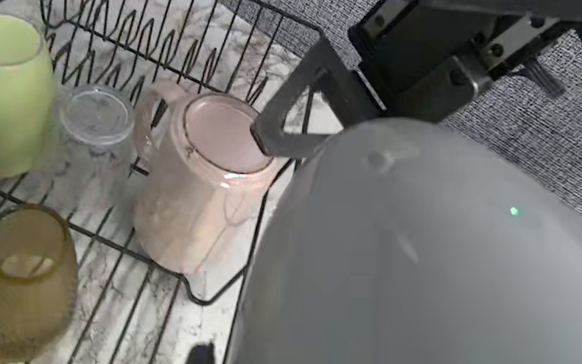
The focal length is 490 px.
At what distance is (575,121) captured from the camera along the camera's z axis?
27.50 inches

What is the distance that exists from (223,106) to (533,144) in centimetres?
53.6

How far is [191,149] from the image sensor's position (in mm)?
326

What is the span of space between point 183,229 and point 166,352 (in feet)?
0.307

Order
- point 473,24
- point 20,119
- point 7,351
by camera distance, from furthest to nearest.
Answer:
1. point 20,119
2. point 7,351
3. point 473,24

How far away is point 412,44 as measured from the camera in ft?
0.781

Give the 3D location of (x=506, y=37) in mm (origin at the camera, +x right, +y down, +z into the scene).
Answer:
(90, -59, 216)

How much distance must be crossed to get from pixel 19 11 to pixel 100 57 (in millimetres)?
112

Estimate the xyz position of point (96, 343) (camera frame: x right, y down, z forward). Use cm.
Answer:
(-14.7, 11.0, 37.4)

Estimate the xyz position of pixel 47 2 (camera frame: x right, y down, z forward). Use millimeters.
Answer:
(-302, -205, 554)

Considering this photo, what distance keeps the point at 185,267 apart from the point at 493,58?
0.274 metres

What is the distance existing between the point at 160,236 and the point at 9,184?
0.476 ft

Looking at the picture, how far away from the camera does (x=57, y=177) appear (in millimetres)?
417

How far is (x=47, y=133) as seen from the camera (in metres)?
0.382

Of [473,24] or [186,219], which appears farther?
[186,219]

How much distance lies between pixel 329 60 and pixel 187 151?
122mm

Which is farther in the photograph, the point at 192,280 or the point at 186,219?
the point at 192,280

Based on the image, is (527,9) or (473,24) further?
(473,24)

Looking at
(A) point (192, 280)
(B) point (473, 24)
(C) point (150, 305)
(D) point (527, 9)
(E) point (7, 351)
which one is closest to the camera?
(D) point (527, 9)

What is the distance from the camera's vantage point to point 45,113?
0.364 meters

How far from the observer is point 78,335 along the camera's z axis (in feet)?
1.221

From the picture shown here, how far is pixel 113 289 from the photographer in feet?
1.318

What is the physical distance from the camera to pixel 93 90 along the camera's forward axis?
372mm
